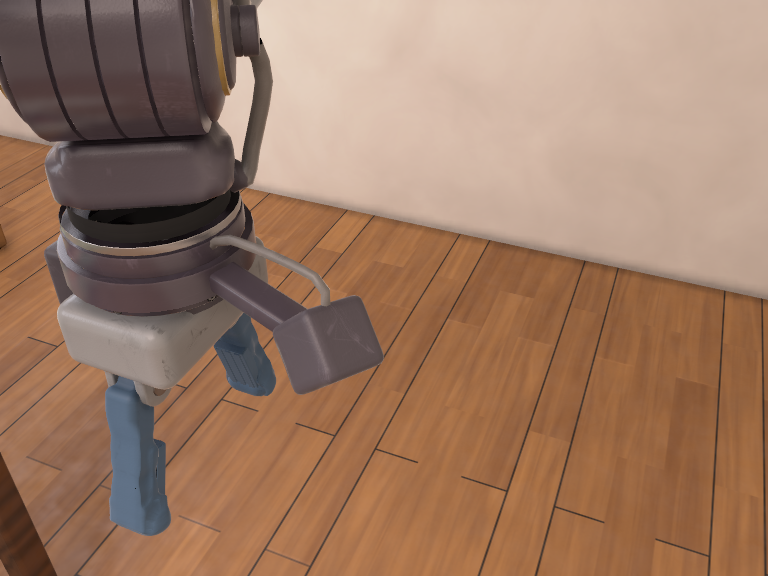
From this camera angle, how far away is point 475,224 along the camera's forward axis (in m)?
2.300

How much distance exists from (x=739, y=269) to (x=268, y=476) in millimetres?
1419

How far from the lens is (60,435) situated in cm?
164.2

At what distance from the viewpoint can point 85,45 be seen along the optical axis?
0.643 ft

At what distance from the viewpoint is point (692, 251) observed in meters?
2.068

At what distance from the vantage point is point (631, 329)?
6.405ft

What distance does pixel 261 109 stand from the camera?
9.71 inches

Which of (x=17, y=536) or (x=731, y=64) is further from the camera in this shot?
(x=731, y=64)

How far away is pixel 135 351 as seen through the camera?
9.82 inches

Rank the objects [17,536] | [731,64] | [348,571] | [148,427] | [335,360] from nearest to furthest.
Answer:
[335,360] < [148,427] < [17,536] < [348,571] < [731,64]

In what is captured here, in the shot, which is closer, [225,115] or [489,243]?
[489,243]

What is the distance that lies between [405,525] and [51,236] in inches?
60.89

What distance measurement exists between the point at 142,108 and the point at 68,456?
1.575 metres

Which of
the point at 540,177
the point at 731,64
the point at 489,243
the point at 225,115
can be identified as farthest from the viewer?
the point at 225,115

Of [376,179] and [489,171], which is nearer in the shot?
[489,171]

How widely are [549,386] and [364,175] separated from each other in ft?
3.167

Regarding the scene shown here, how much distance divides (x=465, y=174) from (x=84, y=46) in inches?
81.27

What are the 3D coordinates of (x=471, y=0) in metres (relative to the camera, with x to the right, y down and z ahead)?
(0.232, -0.762, 1.919)

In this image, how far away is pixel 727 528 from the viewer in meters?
1.449

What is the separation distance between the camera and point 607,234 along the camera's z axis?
2.142 m

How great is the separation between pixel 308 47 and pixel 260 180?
1.774ft

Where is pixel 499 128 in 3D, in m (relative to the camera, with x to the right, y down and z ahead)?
(0.333, -0.460, 2.089)

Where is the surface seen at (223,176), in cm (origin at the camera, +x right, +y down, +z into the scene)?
(-5.4, -3.8, 24.4)
